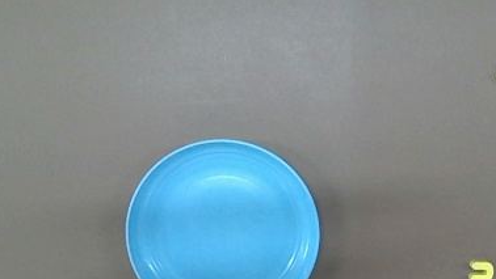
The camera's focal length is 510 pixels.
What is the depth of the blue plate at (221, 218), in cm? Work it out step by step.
Physical span ≈ 19.8 cm
Edge pixels: (126, 233), (319, 233)
Span in the image = 319 − 126 = 193 px
Depth = focal length × physical span ÷ span in the image = 510 × 19.8 ÷ 193 = 52.3 cm
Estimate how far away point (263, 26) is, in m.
0.514
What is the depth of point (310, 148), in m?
0.533
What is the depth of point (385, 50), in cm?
51.8
